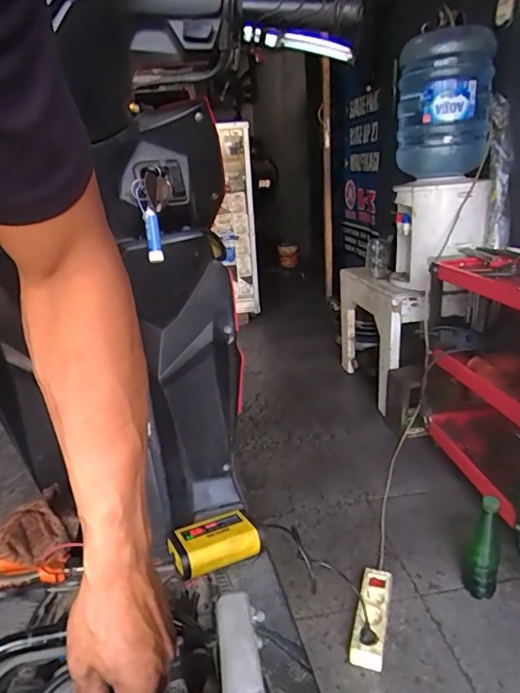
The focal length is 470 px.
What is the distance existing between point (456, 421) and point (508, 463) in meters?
0.201

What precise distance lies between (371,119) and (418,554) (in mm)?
2094

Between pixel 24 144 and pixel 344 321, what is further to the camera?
pixel 344 321

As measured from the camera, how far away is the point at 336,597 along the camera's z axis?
94.6cm

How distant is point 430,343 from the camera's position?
1291 mm

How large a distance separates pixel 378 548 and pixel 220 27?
1.005 m

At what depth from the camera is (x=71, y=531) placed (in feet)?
2.248

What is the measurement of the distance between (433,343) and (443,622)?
66.3 cm

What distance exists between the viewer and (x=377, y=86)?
7.471 feet

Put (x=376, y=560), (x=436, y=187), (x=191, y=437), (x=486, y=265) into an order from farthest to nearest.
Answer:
(x=436, y=187)
(x=486, y=265)
(x=376, y=560)
(x=191, y=437)

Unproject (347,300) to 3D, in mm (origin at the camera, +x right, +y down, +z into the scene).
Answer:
(338, -178, 1831)

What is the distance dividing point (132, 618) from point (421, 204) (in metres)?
1.388

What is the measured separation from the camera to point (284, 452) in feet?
4.755

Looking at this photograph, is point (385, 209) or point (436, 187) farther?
point (385, 209)

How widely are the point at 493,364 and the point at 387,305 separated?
466 millimetres

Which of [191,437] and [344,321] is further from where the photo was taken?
[344,321]

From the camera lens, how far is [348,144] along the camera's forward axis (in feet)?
8.885

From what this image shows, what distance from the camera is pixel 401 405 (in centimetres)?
145.3

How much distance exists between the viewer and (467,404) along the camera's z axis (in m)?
1.366

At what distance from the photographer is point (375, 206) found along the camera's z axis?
2.461 metres

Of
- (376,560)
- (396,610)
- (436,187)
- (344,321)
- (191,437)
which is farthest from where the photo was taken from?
(344,321)

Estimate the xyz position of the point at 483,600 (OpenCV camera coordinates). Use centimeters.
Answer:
(43.0, 48.8, 91.4)

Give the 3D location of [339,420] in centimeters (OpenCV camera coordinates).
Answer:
(26.3, 24.3, 156.1)
